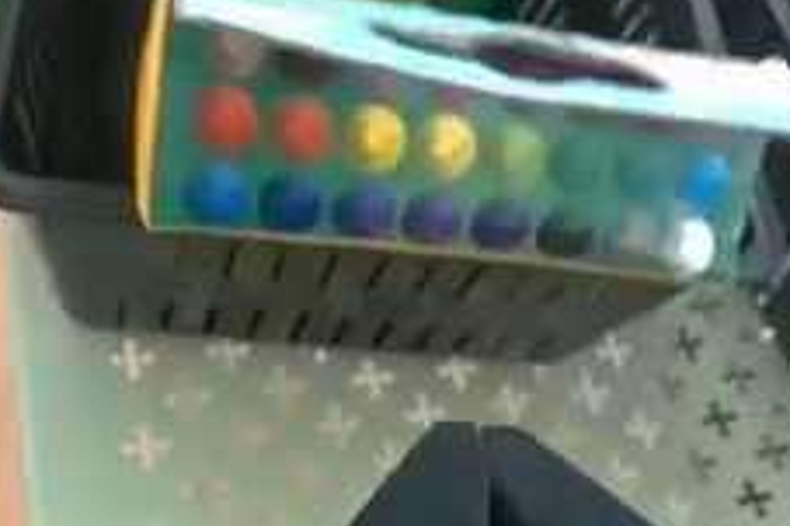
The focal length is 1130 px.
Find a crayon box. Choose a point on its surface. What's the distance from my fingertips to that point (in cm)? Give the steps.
Where the fingertips would meet: at (495, 468), depth: about 10.9 cm
Crayon box: at (353, 123), depth: about 13.7 cm
Forward = object depth - fingertip depth = 13.7 - 10.9 = 2.8 cm
Right of the fingertips: about -1.5 cm
Down from the fingertips: about -3.7 cm
Straight-line distance = sqrt(forward^2 + right^2 + down^2) = sqrt(2.8^2 + (-1.5)^2 + (-3.7)^2) = 4.9 cm
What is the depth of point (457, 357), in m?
0.197
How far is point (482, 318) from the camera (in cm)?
17.6
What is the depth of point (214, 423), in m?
0.182
